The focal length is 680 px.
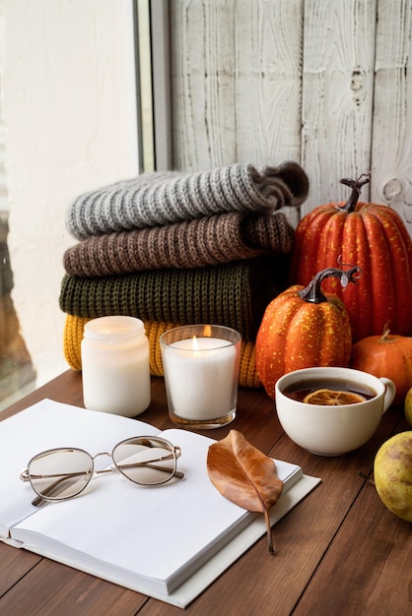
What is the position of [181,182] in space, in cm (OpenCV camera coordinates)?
(-3, -17, 94)

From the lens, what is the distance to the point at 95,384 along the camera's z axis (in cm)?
90

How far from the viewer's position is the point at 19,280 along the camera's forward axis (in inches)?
43.9

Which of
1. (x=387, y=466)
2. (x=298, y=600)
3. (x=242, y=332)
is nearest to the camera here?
(x=298, y=600)

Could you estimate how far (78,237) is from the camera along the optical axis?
1.03 meters

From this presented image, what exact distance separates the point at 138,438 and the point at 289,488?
18 centimetres

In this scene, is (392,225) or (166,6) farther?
(166,6)

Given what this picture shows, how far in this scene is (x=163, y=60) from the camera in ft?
3.98

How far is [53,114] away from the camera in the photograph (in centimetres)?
112

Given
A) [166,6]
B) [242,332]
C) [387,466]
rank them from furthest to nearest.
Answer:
[166,6]
[242,332]
[387,466]

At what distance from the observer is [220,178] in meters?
0.91

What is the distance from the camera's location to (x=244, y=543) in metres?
0.61

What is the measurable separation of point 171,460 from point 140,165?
2.33ft

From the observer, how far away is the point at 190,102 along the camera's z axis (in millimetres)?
1233

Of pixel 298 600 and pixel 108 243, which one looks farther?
pixel 108 243

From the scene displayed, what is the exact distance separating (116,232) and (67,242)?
26 cm

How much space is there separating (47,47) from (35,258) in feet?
1.12

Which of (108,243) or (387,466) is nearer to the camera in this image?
(387,466)

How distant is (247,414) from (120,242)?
0.99 ft

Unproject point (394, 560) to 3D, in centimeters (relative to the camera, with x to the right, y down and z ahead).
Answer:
(16, 22, 60)

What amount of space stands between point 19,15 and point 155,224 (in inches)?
15.1

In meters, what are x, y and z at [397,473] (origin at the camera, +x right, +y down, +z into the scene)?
(0.18, 0.15, 0.63)

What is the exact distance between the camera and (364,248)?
0.96m
